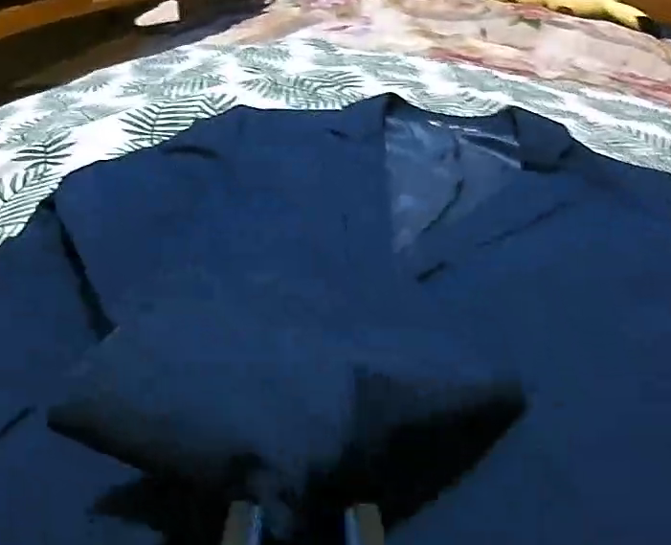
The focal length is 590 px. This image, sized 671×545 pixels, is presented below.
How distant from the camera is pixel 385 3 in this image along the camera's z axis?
4.680 ft

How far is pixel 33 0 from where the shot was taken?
131.1 cm

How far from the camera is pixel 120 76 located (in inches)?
35.44

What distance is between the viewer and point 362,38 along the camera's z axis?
3.773 ft

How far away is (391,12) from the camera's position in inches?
53.34

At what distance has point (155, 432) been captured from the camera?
0.141m

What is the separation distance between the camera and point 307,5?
1427 millimetres

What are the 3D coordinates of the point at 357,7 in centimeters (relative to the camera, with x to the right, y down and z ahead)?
(6.0, -67.2, 141.6)

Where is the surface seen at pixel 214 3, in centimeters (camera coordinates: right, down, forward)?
(-28.8, -67.9, 137.6)

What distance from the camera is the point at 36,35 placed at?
1.380 m

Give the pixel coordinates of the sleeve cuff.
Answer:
(286, 409)
